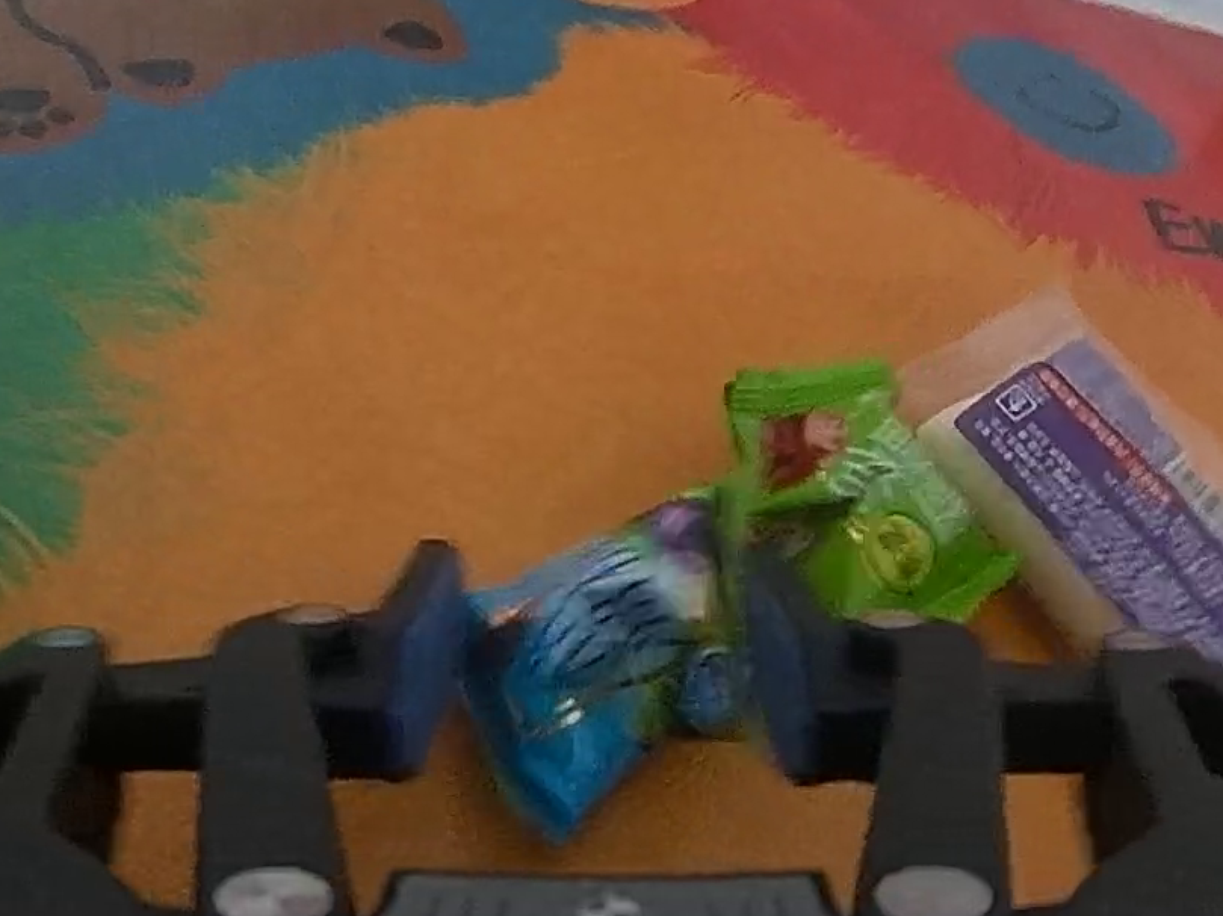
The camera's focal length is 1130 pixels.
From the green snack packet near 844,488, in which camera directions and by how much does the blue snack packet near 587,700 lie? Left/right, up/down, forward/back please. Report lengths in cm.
Left by 4.1 centimeters; down by 2.3 centimeters; back by 3.3 centimeters.
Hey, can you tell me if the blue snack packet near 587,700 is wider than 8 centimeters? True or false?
False.
